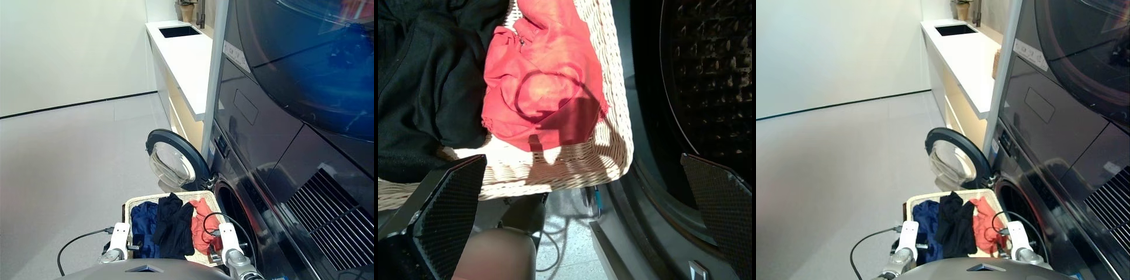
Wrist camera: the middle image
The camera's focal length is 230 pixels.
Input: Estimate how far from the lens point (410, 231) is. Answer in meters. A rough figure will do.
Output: Point (410, 231) sits about 0.06 m away.
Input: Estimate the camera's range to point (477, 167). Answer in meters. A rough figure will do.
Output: That's 0.10 m.
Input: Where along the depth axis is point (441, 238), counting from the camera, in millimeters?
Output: It's about 71 mm away.
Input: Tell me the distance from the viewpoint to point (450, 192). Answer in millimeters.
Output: Maybe 77 mm.
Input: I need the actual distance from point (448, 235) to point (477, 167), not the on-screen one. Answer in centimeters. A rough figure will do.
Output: I get 3 cm.
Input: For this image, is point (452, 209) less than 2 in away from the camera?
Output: nope
